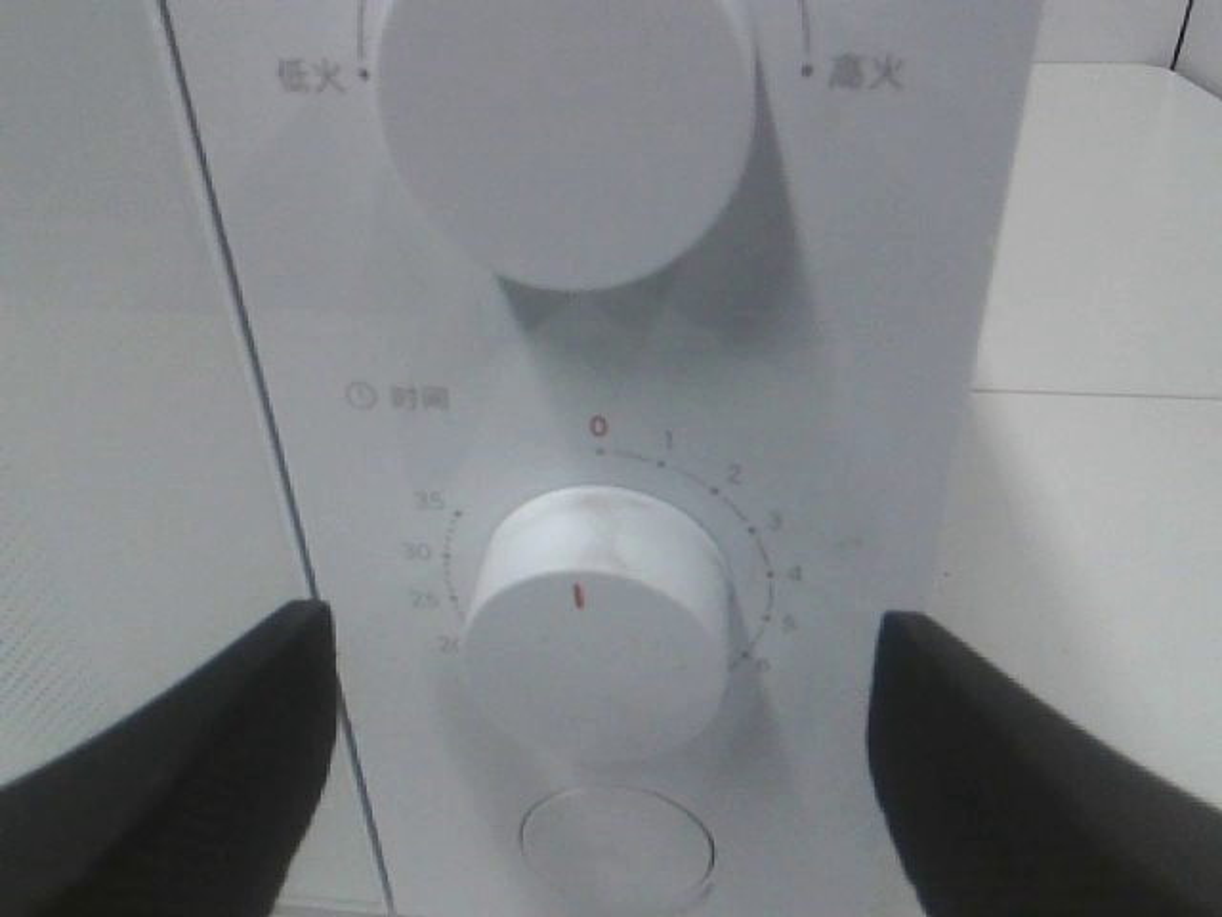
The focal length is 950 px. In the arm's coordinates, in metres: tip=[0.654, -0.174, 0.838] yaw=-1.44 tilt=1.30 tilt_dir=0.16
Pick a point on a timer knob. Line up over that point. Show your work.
Timer knob: at (598, 619)
Where the gripper would land: (613, 673)
Gap right in the image ≈ -0.001 m
Gap up in the image ≈ 0.004 m
Image right, in the arm's axes = (cos(yaw), sin(yaw)) = (cos(-1.44), sin(-1.44)) = (0.130, -0.991)
Image up, in the arm's axes = (-sin(yaw), cos(yaw)) = (0.991, 0.130)
Move = gap right * image right + gap up * image up = -0.001 * (0.130, -0.991) + 0.004 * (0.991, 0.130) = (0.004, 0.002) m
Target = tip + move = (0.654, -0.174) + (0.004, 0.002) = (0.658, -0.172) m
Length of the move = sqrt(0.004^2 + 0.002^2) = 0.004 m
Already lined up (within 0.02 m)? 0.004 < 0.02, so yes
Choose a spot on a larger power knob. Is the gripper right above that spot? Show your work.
Larger power knob: at (566, 113)
Where the gripper would land: (613, 673)
Gap right in the image ≈ 0.000 m
Gap up in the image ≈ 0.009 m
Image right, in the arm's axes = (cos(yaw), sin(yaw)) = (cos(-1.44), sin(-1.44)) = (0.130, -0.991)
Image up, in the arm's axes = (-sin(yaw), cos(yaw)) = (0.991, 0.130)
Move = gap right * image right + gap up * image up = 0.000 * (0.130, -0.991) + 0.009 * (0.991, 0.130) = (0.009, 0.001) m
Target = tip + move = (0.654, -0.174) + (0.009, 0.001) = (0.663, -0.173) m
Length of the move = sqrt(0.009^2 + 0.001^2) = 0.009 m
Lined up (within 0.02 m)? 0.009 < 0.02, so yes
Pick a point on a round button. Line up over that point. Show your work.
Round button: at (615, 841)
Where the gripper would land: (613, 673)
Gap right in the image ≈ -0.003 m
Gap up in the image ≈ 0.015 m (measured in the arm's xy plane; from this camera angle, the point appears below the landing spot)
Image right, in the arm's axes = (cos(yaw), sin(yaw)) = (cos(-1.44), sin(-1.44)) = (0.130, -0.991)
Image up, in the arm's axes = (-sin(yaw), cos(yaw)) = (0.991, 0.130)
Move = gap right * image right + gap up * image up = -0.003 * (0.130, -0.991) + 0.015 * (0.991, 0.130) = (0.014, 0.005) m
Target = tip + move = (0.654, -0.174) + (0.014, 0.005) = (0.668, -0.169) m
Length of the move = sqrt(0.014^2 + 0.005^2) = 0.015 m
Already lined up (within 0.02 m)? 0.015 < 0.02, so yes
